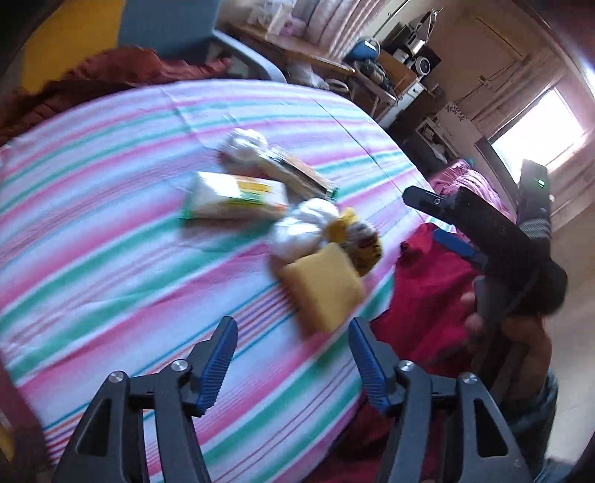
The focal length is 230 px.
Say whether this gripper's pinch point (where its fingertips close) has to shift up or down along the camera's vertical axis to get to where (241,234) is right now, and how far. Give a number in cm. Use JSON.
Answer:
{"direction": "up", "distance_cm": 5.9}

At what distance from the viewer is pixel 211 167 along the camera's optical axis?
0.773ft

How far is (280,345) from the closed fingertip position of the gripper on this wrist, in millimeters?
66

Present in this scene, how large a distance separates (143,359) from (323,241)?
0.610 feet

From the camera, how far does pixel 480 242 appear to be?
0.123 meters

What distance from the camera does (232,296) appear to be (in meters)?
0.186

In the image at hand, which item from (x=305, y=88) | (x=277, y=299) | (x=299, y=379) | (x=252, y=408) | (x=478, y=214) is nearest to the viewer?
(x=478, y=214)

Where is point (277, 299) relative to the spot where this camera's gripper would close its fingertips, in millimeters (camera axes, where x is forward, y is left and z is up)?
(71, 13, -1)

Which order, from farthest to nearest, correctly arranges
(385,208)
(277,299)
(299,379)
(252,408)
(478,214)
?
(385,208), (277,299), (299,379), (252,408), (478,214)

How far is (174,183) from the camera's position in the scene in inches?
8.13

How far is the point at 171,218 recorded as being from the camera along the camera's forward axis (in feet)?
0.624

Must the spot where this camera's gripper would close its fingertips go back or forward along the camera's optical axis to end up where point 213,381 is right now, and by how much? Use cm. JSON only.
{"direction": "back", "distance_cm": 5.4}

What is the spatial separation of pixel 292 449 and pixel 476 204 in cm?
23.5

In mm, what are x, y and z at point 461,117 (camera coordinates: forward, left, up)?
(1675, -1914, 1617)

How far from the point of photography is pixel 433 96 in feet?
5.710

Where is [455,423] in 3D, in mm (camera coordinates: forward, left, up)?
(47, -55, -56)

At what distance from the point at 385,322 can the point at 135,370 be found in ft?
0.773

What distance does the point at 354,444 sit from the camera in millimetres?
164

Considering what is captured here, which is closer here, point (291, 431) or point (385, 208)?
point (291, 431)

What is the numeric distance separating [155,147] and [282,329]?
24.8cm

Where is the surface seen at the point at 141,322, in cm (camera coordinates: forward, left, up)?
(14.2, 11.5, -4.8)

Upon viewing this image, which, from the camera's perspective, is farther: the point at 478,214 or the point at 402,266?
the point at 402,266

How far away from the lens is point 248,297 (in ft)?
0.629

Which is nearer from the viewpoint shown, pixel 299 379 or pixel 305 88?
pixel 299 379

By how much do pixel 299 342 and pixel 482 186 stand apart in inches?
66.84

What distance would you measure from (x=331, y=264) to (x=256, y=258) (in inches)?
2.72

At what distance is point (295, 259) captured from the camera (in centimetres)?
20.5
